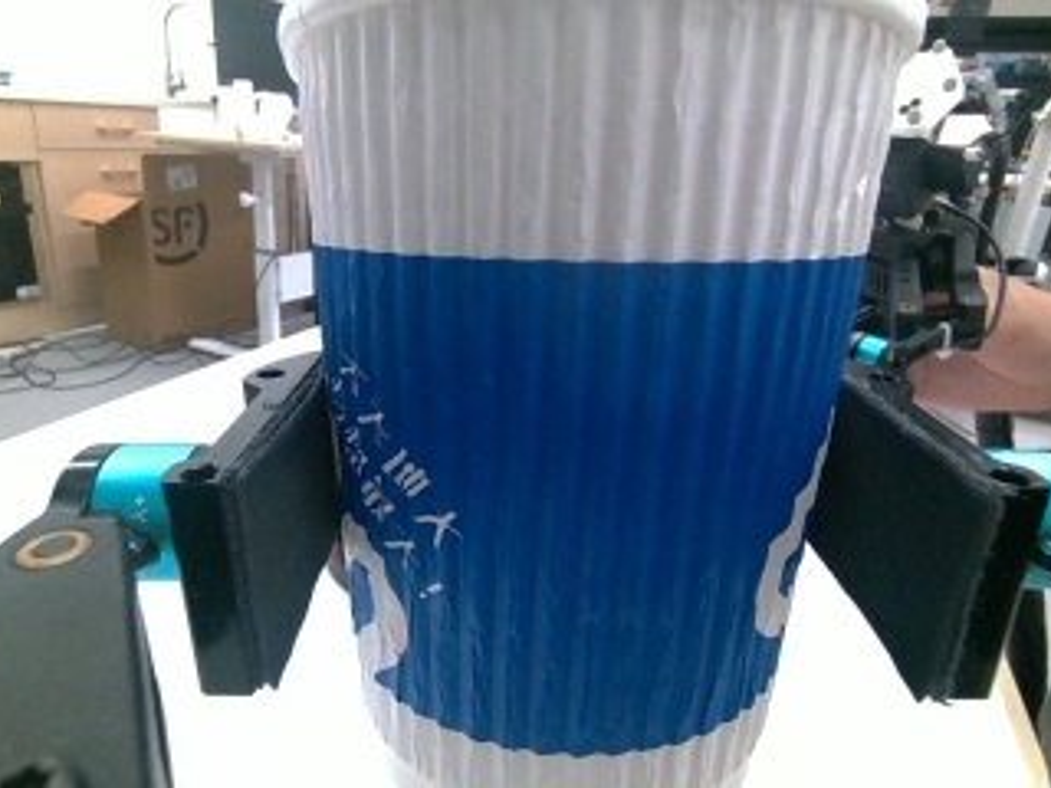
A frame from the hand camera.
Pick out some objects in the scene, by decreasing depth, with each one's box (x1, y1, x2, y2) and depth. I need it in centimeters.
wooden cabinet: [33, 105, 158, 305], 250.2 cm
brown cardboard box: [62, 154, 256, 348], 242.2 cm
white desk: [145, 131, 302, 345], 212.5 cm

